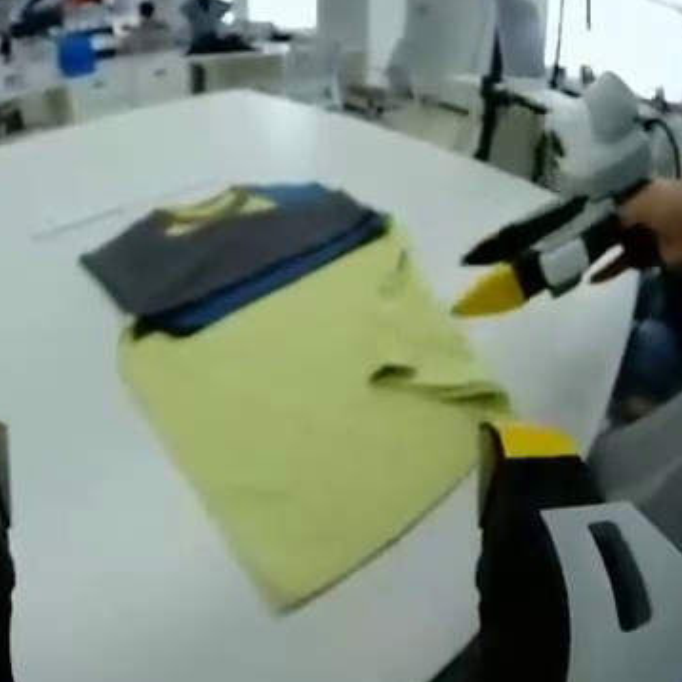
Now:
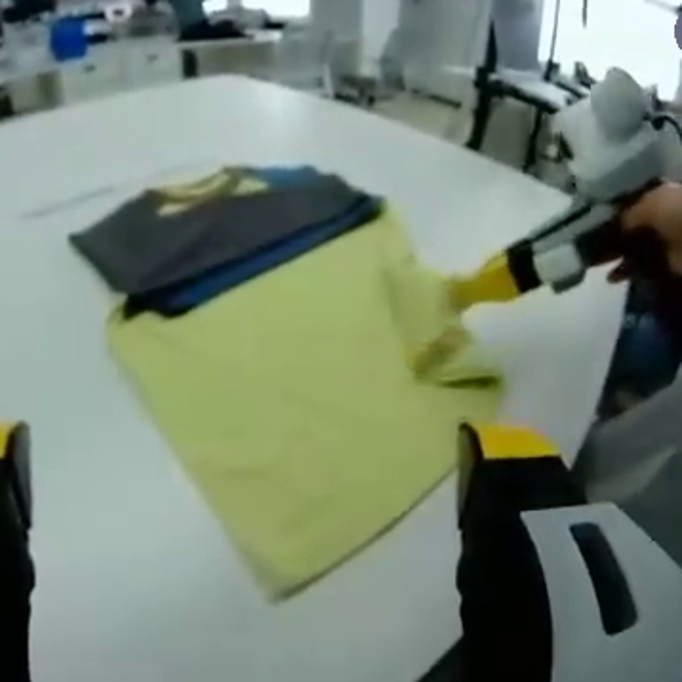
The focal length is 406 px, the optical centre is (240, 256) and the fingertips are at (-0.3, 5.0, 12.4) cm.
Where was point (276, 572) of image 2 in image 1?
[280, 587]
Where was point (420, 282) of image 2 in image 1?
[424, 298]
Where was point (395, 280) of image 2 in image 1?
[400, 297]
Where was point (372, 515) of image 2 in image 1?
[376, 529]
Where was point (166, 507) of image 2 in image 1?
[173, 524]
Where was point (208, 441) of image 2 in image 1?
[215, 460]
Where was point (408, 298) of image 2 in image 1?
[413, 314]
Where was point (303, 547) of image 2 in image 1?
[307, 563]
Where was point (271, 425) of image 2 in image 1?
[276, 444]
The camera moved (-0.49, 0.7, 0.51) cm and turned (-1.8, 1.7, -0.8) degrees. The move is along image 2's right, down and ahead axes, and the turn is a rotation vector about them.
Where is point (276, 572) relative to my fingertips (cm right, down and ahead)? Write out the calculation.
Match in image 1: (280, 587)
Lens distortion: large, but it has little effect on this depth
Without the rotation = (280, 587) rotated by (1.8, -1.7, 0.8) degrees = (263, 566)
Shift in x = 263 - 276 = -13 px
Pixels from centre = 263 - 240 = 23 px
Depth = (focal length * move right - pixels from centre * move ahead) / shift = (406 * (-0.49) - 23 * 0.51) / (-13) = (-198.94 - 11.73) / (-13) = -210.67 / (-13) = 16.2 cm
Right of the camera ≈ 1.9 cm
Down from the camera ≈ 16.3 cm
From the fingertips = (right, down, depth) - fingertips = (1.9, 16.3, 16.2) - (-0.3, 5.0, 12.4) = (2.2, 11.3, 3.8) cm
If I closed now, would that point be between the fingertips? no
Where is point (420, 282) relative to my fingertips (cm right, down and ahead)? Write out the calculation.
Match in image 1: (424, 298)
Lens distortion: too large to triangulate
Depth ≈ 30.0 cm
Right of the camera ≈ 14.3 cm
Down from the camera ≈ 2.1 cm
From the fingertips = (right, down, depth) - fingertips = (14.3, 2.1, 30.0) - (-0.3, 5.0, 12.4) = (14.6, -2.9, 17.6) cm
If I closed now, would that point be between the fingertips? no
